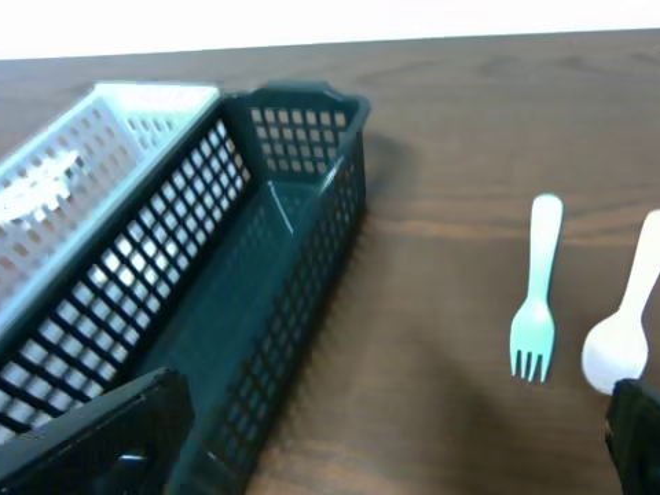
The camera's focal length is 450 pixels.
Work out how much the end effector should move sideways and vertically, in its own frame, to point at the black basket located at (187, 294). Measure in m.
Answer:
left: 0.153; down: 0.096
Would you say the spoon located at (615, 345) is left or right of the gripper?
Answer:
right
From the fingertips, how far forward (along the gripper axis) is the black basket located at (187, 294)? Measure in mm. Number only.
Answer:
206
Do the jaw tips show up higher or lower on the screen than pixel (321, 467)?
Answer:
higher
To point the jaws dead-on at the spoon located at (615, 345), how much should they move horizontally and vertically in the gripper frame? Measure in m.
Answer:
right: 0.127; down: 0.090
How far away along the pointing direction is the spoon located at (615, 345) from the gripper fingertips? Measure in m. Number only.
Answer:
0.141
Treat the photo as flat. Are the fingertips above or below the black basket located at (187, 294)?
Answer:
below
